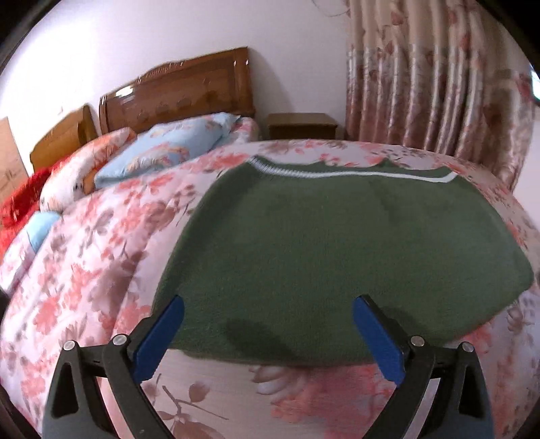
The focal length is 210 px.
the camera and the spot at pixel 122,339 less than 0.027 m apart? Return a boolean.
False

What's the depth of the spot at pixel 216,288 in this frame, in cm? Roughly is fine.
Around 15 cm

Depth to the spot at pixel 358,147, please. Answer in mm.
Around 376 mm

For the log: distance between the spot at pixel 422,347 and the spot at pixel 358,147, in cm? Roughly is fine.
Around 41 cm

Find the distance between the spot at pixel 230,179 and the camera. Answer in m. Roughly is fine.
Around 0.23 m

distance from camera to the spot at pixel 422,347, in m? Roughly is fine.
Around 0.05 m

